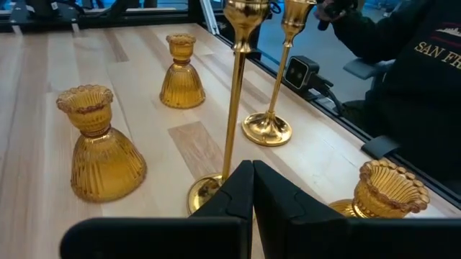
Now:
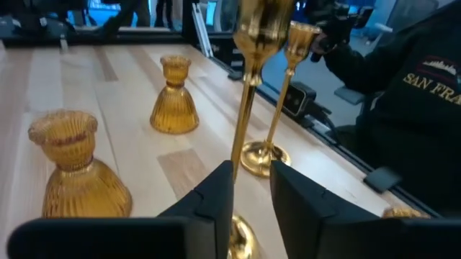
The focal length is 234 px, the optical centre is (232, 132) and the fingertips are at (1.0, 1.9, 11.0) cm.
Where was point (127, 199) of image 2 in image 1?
[142, 164]
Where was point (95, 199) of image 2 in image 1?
[115, 163]
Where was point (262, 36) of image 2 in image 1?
[247, 7]
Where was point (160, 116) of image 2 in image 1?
[168, 92]
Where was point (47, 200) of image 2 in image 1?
[75, 162]
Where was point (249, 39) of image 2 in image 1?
[237, 11]
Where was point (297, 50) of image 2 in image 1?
[294, 22]
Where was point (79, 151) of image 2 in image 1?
[99, 119]
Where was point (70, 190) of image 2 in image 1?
[94, 154]
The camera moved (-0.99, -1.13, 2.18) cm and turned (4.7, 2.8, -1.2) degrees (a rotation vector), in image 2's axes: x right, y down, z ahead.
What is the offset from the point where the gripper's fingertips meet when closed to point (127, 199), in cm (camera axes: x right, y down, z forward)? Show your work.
Match in image 1: (142, 164)
Lens distortion: small
Without the rotation = (142, 164) rotated by (-4.7, -2.8, 1.2) degrees = (126, 183)
Shift in y = 183 - 199 = -16 px
Pixels from centre = 183 - 132 = 51 px
Depth = (focal length × move down - pixels from centre × move ahead) / shift = (234 × (-1.13) - 51 × 2.18) / (-16) = (-264.42 - 111.18) / (-16) = -375.6 / (-16) = 23.5 cm
Right of the camera = (x - centre x) × depth / focal length = (127 - 232) × 23.5 / 234 = -10.5 cm
Down from the camera = (y - centre y) × depth / focal length = (199 - 132) × 23.5 / 234 = 6.7 cm
Offset = (right, down, depth) - fingertips = (-10.5, 6.7, 23.5) - (1.0, 1.9, 11.0) = (-11.5, 4.8, 12.5) cm
Between the fingers? no
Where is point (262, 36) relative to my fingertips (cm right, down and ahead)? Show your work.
Match in image 1: (247, 7)
Lens distortion: small
Without the rotation = (247, 7) rotated by (-4.7, -2.8, 1.2) degrees = (237, 31)
Shift in x = 237 - 262 = -25 px
Pixels from centre = 237 - 232 = 5 px
Depth = (focal length × move right - pixels from centre × move ahead) / shift = (234 × (-0.99) - 5 × 2.18) / (-25) = (-231.66 - 10.9) / (-25) = -242.56 / (-25) = 9.7 cm
Right of the camera = (x - centre x) × depth / focal length = (262 - 232) × 9.7 / 234 = 1.2 cm
Down from the camera = (y - centre y) × depth / focal length = (36 - 132) × 9.7 / 234 = -4.0 cm
Offset = (right, down, depth) - fingertips = (1.2, -4.0, 9.7) - (1.0, 1.9, 11.0) = (0.2, -5.9, -1.3) cm
Between the fingers? no
